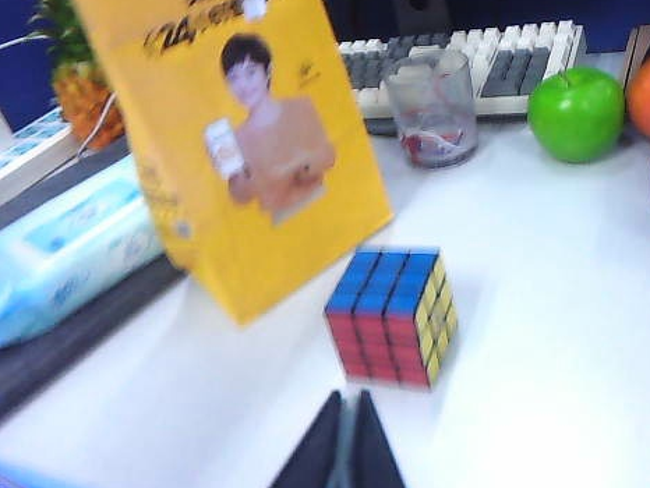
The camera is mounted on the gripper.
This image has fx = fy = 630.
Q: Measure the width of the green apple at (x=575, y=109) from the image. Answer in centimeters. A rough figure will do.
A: 8 cm
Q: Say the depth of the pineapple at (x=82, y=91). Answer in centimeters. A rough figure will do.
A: 73 cm
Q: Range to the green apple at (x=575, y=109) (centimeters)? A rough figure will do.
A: 52 cm
